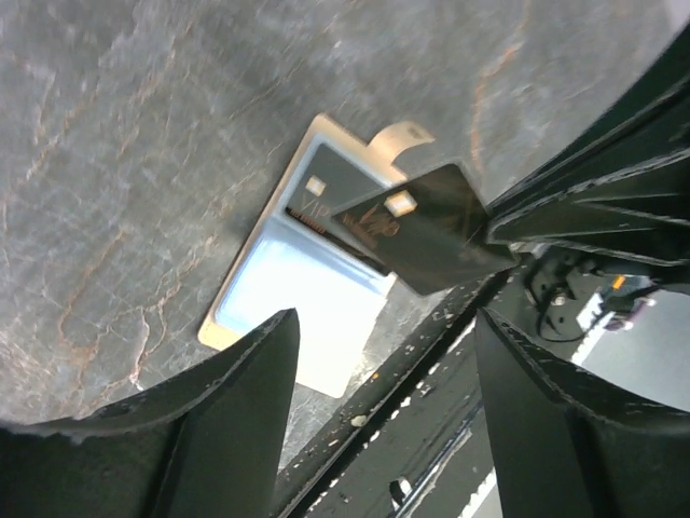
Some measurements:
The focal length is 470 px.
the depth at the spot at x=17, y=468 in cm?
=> I'd estimate 4.3 centimetres.
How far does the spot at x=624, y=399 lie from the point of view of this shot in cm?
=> Depth: 7.3 centimetres.
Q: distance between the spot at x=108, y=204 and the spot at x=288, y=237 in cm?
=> That's roughly 9.7 centimetres.
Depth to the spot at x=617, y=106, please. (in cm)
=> It's roughly 15.6 centimetres from the lens.
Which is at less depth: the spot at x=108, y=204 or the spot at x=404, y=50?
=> That's the spot at x=108, y=204.
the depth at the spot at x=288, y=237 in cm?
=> I'd estimate 29.3 centimetres.
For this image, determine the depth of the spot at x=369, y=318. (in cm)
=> I'd estimate 32.6 centimetres.
